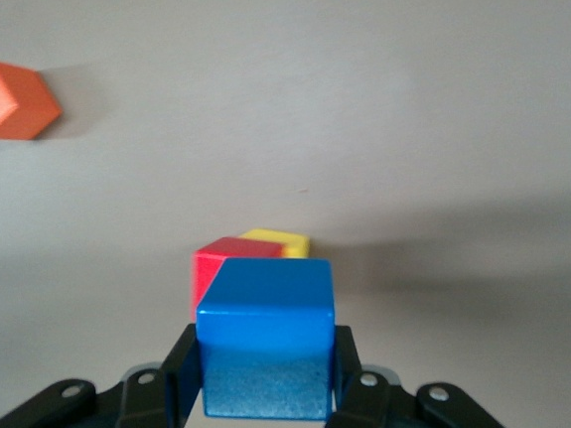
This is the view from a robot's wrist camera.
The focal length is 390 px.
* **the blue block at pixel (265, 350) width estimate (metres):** 0.05
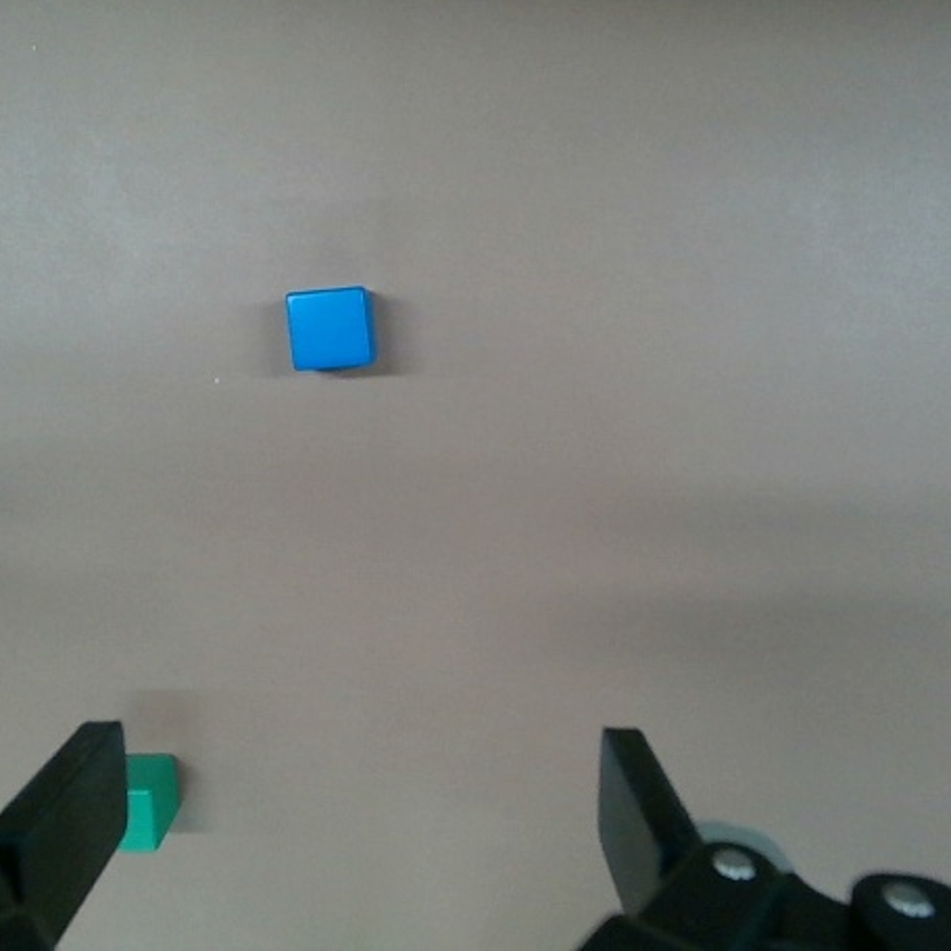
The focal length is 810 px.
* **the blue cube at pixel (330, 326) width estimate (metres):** 0.06
